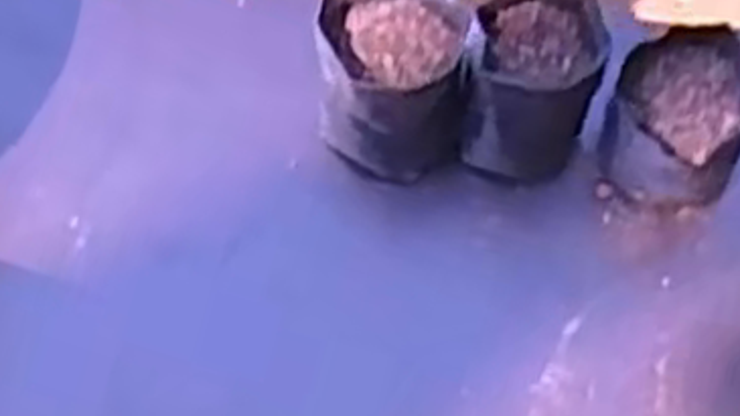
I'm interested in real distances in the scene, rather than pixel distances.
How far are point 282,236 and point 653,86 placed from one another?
0.176m

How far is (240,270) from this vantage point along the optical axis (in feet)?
2.142

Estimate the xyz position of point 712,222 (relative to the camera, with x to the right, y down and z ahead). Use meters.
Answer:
(0.157, 0.007, 0.670)

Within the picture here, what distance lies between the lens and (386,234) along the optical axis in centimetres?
66.3

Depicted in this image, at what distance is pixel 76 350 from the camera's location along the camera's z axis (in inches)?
25.27

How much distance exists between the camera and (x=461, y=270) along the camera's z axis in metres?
0.658

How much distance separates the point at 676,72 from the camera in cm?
62.9

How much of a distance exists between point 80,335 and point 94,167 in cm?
8.1

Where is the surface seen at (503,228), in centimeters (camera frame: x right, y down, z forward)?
(6.1, 0.9, 67.1)

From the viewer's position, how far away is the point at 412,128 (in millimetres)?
634

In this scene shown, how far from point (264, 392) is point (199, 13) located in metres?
0.189

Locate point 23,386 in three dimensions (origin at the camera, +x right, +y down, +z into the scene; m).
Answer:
(-0.151, 0.078, 0.637)

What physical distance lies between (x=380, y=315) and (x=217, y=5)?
17.5 cm

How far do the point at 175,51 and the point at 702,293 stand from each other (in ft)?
0.877

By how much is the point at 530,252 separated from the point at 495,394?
7.0 cm

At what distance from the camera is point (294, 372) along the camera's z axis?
25.17 inches

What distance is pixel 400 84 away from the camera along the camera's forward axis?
61.6 centimetres

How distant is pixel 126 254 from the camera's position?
2.154 ft
